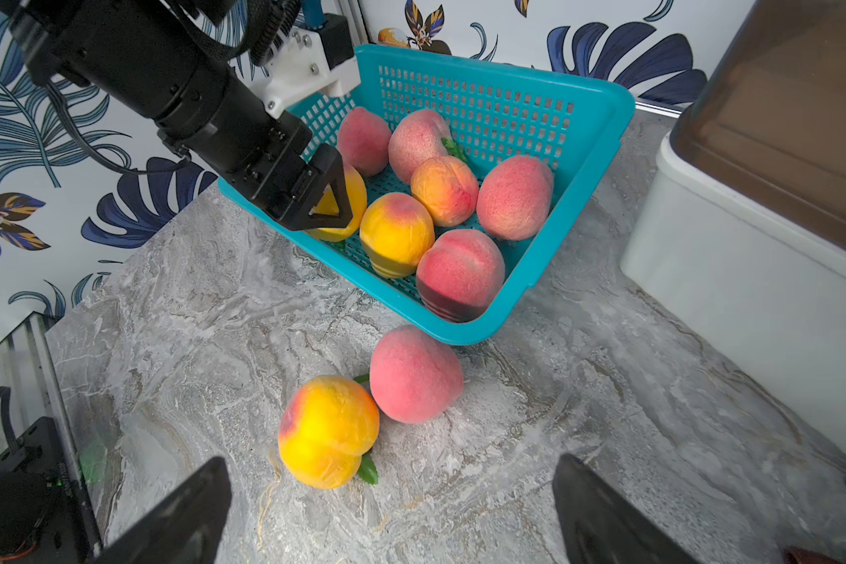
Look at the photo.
<question>sideways + vertical offset from gripper axis to the pink peach @ <421, 131>
Answer in millimeters. Roughly is fine. Just the number. Use signs: + is right and down.</question>
<answer>+26, -69</answer>
<question>sideways + vertical offset from gripper axis to the teal basket @ <554, 117>
Answer in millimeters. Roughly is fine. Just the number. Count right and down as positive.</question>
<answer>+153, -83</answer>
<question>Does the green leaf @ <368, 474> lie on the left-hand or right-hand side of the gripper?</question>
<answer>left</answer>
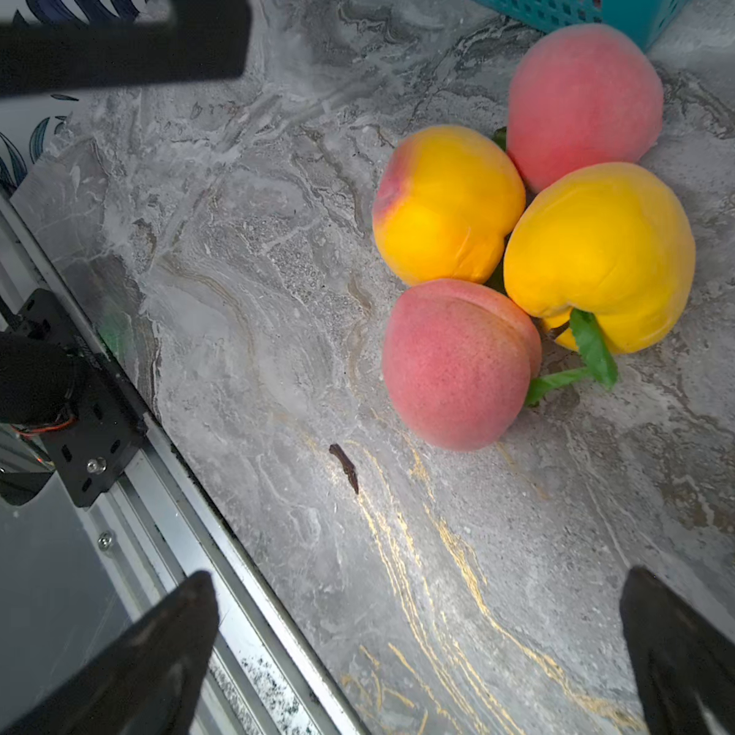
<question>sideways + vertical offset from gripper axis to the green leaf @ <582, 323>
Answer in millimeters. Roughly is fine. Just the number. Count right and down as positive.</question>
<answer>+68, -21</answer>
